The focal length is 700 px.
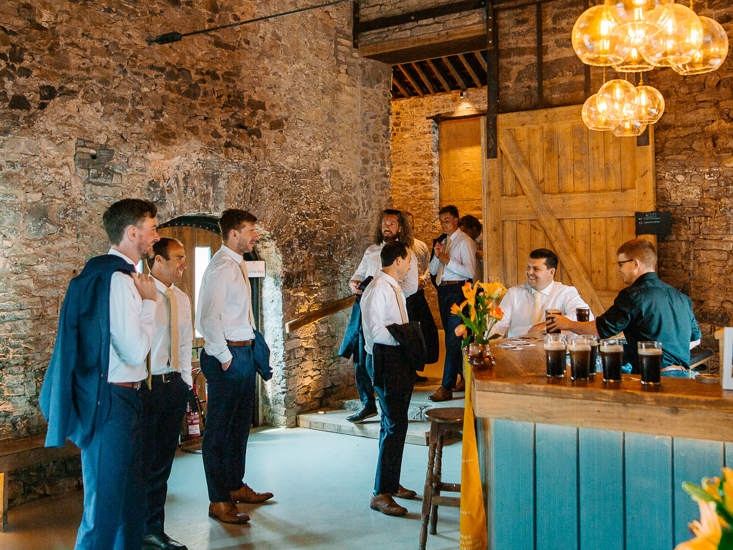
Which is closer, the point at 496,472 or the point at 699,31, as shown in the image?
the point at 496,472

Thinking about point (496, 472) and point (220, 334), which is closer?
point (496, 472)

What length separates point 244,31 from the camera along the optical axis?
6.88 meters

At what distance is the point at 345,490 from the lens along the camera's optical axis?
510 centimetres

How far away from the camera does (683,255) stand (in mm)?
6380

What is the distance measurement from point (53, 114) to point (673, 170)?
5.35 metres

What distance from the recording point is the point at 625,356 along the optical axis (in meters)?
4.33

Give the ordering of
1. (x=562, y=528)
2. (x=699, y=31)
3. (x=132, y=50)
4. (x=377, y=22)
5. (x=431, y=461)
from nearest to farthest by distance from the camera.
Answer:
1. (x=562, y=528)
2. (x=699, y=31)
3. (x=431, y=461)
4. (x=132, y=50)
5. (x=377, y=22)

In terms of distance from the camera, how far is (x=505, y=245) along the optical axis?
707cm

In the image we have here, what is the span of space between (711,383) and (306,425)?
517cm

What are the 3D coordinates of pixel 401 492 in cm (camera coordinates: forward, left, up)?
(474, -24, -146)

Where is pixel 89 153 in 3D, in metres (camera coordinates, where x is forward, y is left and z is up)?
(5.51, 2.16, 0.95)

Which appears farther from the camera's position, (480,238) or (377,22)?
(480,238)

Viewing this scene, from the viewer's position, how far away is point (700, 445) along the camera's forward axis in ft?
7.47

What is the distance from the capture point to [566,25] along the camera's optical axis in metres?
6.85

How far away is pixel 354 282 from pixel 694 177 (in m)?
3.32

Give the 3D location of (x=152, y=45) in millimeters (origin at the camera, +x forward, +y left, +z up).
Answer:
(6019, 1841, 1982)

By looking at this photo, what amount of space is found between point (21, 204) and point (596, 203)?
193 inches

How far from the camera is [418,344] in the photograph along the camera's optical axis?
4.35 m

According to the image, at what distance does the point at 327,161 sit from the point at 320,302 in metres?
1.59

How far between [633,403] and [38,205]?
14.6ft

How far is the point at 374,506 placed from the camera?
183 inches

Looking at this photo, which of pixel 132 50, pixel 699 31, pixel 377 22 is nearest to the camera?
pixel 699 31
